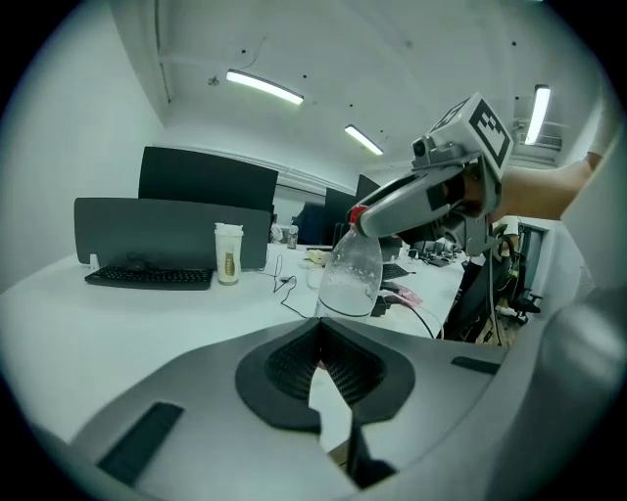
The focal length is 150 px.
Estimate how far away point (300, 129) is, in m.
2.859
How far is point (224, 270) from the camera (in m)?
0.410
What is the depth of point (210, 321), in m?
0.264
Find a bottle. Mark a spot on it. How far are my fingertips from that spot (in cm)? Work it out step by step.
Where the fingertips would meet: at (325, 315), depth ≈ 11.0 cm
Bottle: at (352, 277), depth ≈ 14.8 cm
Ahead = object depth - fingertip depth = 14.8 - 11.0 = 3.8 cm
Right of the fingertips ≈ 2.9 cm
Down from the fingertips ≈ -2.3 cm
Total distance = sqrt(ahead^2 + right^2 + down^2) = sqrt(3.8^2 + 2.9^2 + (-2.3)^2) = 5.3 cm
